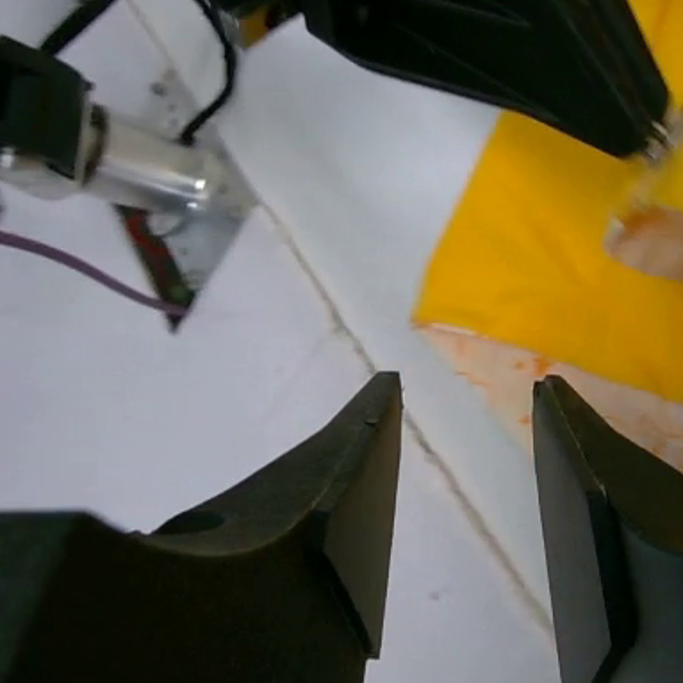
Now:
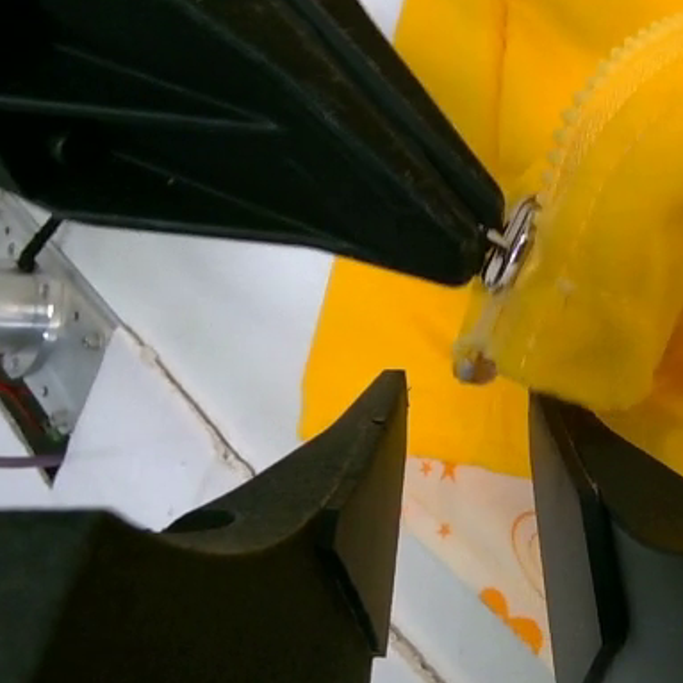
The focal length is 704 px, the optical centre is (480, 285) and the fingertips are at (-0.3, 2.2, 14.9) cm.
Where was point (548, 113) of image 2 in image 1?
out of view
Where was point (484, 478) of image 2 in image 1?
[574, 377]
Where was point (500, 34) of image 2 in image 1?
out of view
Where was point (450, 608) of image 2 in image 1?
[517, 487]
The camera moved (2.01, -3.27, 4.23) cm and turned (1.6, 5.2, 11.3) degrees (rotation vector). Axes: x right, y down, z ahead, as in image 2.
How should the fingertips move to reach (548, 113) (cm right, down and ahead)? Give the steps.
In image 1: out of view, so can't triangulate
Estimated depth ~ 27.4 cm
Right of the camera = (x - centre x) * depth / focal length = (548 - 480) * 27.4 / 704 = 2.6 cm
Down from the camera = (y - centre y) * depth / focal length = (113 - 285) * 27.4 / 704 = -6.7 cm
From the fingertips = (right, down, depth) - fingertips = (2.6, -6.7, 27.4) - (-0.3, 2.2, 14.9) = (2.9, -8.9, 12.5) cm
Between the fingers? no
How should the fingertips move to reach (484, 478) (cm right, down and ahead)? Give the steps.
In image 1: (574, 377)
Lens distortion: small
With the camera's turn undone = (574, 377) rotated by (-1.6, -5.2, -11.3) degrees = (528, 382)
Disparity in y = 382 - 478 = -96 px
Pixels from centre = 382 - 285 = 97 px
Depth = (focal length * move down - pixels from centre * move ahead) / disparity = (704 * (-3.27) - 97 * 4.23) / (-96) = (-2302.08 - 410.31) / (-96) = -2712.39 / (-96) = 28.3 cm
Right of the camera = (x - centre x) * depth / focal length = (484 - 480) * 28.3 / 704 = 0.2 cm
Down from the camera = (y - centre y) * depth / focal length = (478 - 285) * 28.3 / 704 = 7.8 cm
From the fingertips = (right, down, depth) - fingertips = (0.2, 7.8, 28.3) - (-0.3, 2.2, 14.9) = (0.5, 5.6, 13.4) cm
Between the fingers? no
